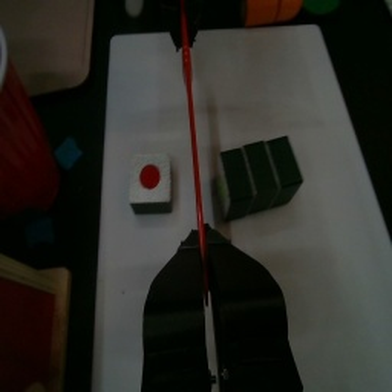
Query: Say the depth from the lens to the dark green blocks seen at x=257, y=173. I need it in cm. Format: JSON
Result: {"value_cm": 17.6}
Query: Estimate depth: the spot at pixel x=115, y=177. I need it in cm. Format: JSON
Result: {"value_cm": 21.3}
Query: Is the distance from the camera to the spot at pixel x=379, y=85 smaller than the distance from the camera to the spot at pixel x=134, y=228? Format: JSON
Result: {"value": false}
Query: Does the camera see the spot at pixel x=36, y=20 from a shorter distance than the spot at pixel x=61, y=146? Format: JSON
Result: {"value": false}
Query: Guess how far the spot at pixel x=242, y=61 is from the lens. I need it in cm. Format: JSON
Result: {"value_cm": 25.6}
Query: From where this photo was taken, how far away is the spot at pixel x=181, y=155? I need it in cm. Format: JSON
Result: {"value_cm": 22.0}
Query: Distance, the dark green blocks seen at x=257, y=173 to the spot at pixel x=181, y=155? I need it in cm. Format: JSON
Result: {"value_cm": 7.6}
